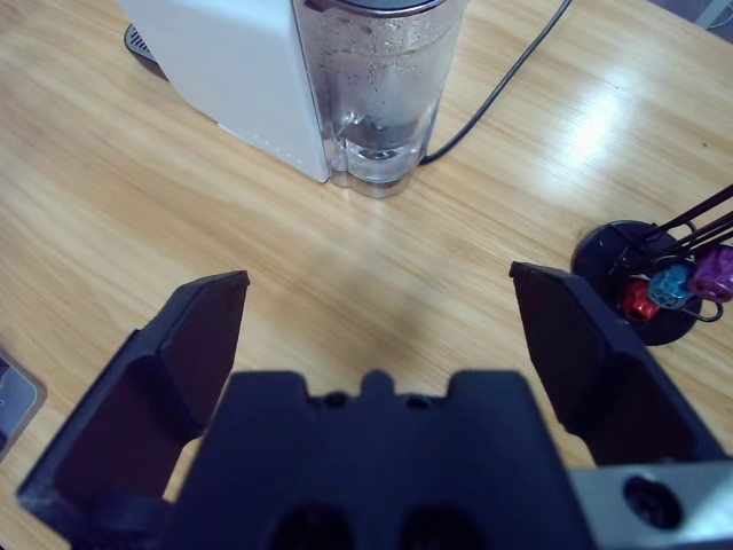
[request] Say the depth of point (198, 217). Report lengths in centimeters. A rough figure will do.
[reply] 31 cm.
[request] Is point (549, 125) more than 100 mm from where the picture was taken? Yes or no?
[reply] Yes.
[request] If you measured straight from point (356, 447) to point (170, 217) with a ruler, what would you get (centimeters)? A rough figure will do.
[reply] 33 cm.
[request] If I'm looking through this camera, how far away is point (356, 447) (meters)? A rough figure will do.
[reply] 0.05 m.
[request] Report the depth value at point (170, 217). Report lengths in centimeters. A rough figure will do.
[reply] 31 cm.
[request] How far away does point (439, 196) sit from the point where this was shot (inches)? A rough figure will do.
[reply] 12 in.
